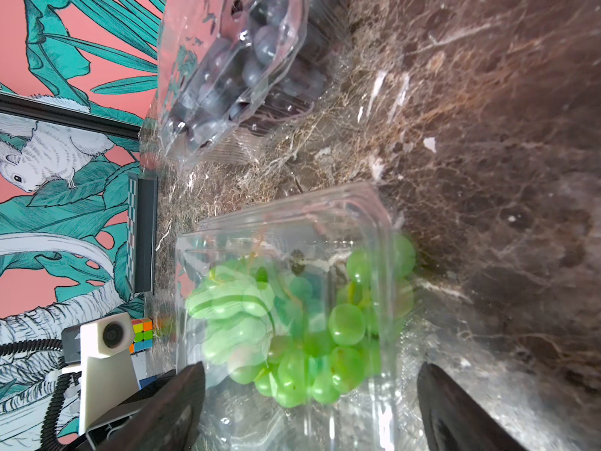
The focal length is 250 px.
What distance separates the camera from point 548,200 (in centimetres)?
9.2

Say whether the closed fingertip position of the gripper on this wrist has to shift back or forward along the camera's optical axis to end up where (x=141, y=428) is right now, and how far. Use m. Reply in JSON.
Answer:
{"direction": "back", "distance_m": 0.030}

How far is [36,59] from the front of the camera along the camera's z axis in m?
0.511

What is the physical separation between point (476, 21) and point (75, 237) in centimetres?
83.3

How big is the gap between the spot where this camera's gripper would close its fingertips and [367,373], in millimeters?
55

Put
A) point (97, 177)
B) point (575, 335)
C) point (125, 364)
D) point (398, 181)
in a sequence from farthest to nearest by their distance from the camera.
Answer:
point (97, 177)
point (125, 364)
point (398, 181)
point (575, 335)

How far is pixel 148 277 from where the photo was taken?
56.6 centimetres

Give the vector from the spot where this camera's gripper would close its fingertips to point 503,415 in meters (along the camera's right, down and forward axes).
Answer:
(0.080, 0.020, 0.006)

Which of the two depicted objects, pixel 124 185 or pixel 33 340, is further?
pixel 124 185

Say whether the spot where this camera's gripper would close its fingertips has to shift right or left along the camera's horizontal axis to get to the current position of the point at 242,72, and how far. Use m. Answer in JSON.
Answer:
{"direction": "left", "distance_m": 0.032}

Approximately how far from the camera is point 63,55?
0.507 m

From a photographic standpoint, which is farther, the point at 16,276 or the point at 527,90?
the point at 16,276

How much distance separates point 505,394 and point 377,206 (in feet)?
0.317

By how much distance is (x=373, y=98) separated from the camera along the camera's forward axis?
5.92 inches

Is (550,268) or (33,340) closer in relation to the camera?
(550,268)

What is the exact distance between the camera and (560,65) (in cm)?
9.1

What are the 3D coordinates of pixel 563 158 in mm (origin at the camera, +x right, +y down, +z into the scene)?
(95, -22, 89)

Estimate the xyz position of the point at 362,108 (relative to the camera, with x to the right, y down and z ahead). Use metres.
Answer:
(0.039, -0.067, 0.156)

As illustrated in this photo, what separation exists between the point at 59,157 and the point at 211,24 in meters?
0.762

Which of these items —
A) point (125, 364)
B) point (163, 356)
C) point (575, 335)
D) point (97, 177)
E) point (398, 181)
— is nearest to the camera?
point (575, 335)

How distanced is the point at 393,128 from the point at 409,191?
0.114 feet

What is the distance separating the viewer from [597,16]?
0.084 meters

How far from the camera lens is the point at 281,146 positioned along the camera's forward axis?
21.8cm

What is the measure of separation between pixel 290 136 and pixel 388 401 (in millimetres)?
183

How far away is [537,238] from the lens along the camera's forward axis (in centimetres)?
9.3

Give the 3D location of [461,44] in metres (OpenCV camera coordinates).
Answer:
(0.074, -0.077, 0.115)

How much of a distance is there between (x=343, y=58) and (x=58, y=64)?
65.5 centimetres
